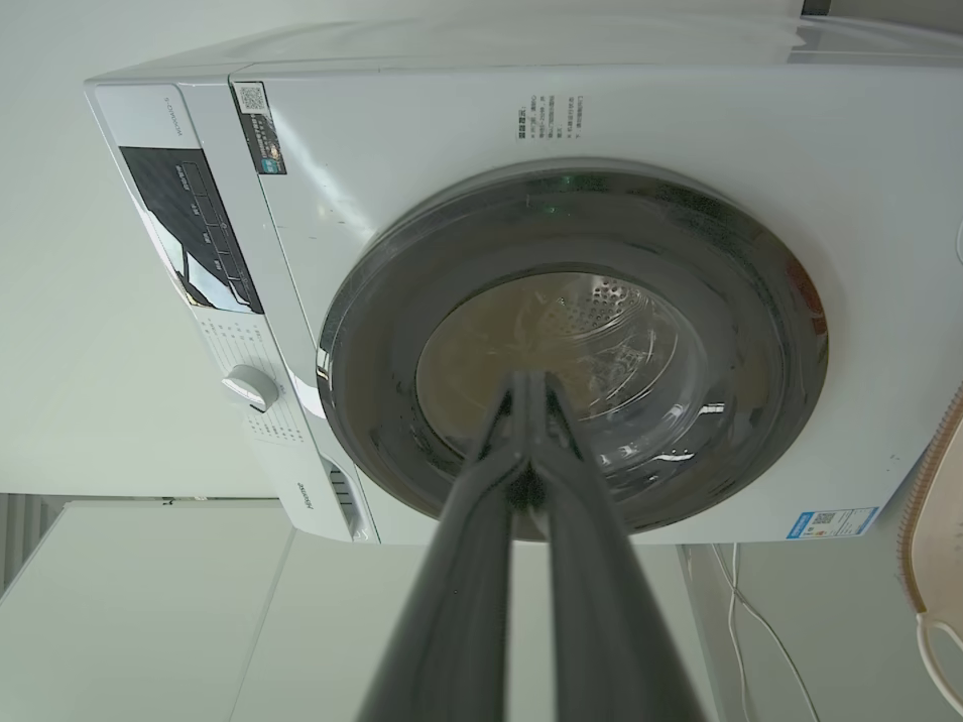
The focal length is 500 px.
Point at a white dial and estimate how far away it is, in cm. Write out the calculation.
Pixel: (250, 386)
Edge pixels: (228, 374), (274, 401)
Size in the image = sqrt((274 - 228)**2 + (401 - 374)**2) = 53 px
Real size ~ 5.3 cm
Depth = focal length * real size / size in the image = 500 * 5.3 / 53 = 50.0 cm
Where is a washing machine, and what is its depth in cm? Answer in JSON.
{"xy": [721, 213], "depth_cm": 36.0}
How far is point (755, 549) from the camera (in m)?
1.142
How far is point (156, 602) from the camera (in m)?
1.471
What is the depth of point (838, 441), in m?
0.579
